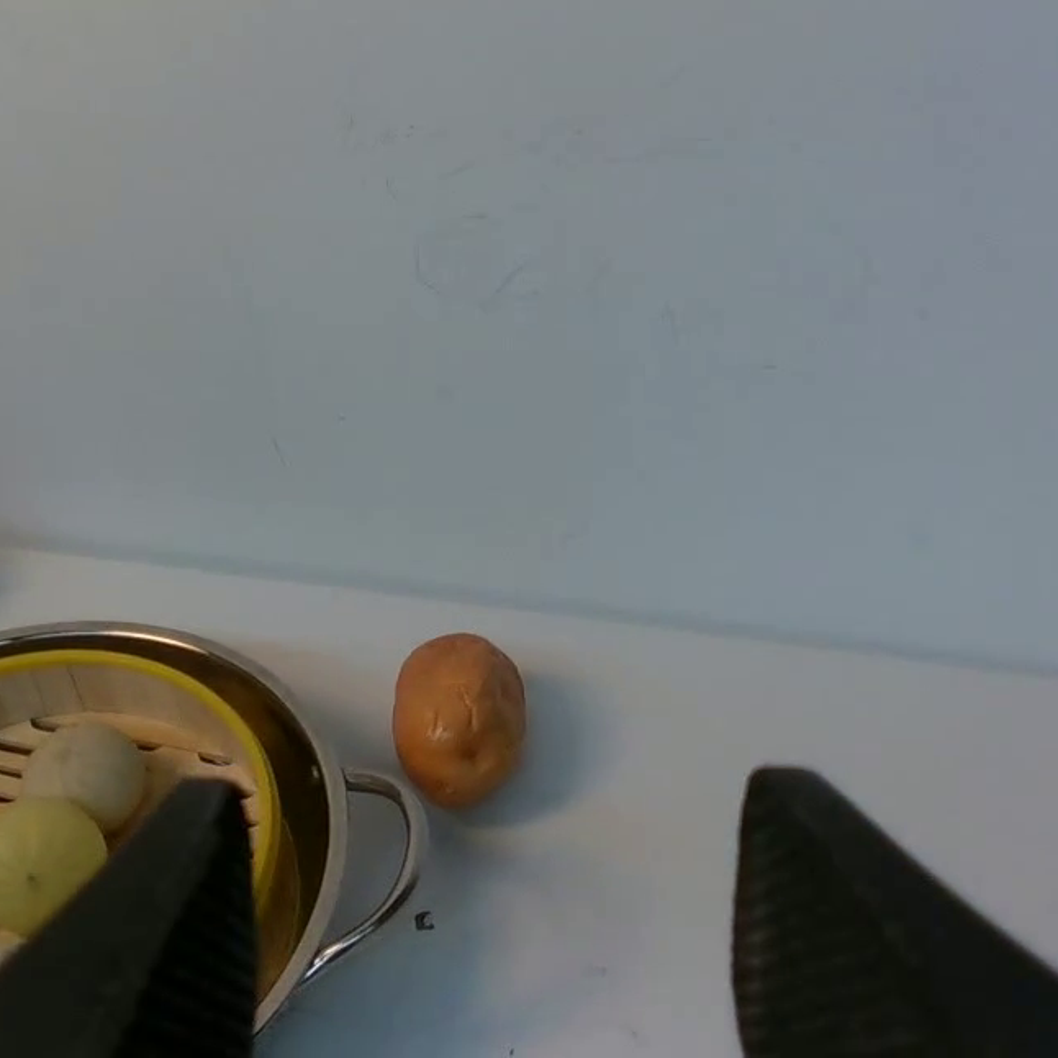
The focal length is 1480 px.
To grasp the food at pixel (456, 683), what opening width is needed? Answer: 0.062 m
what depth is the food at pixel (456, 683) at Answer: 0.689 m
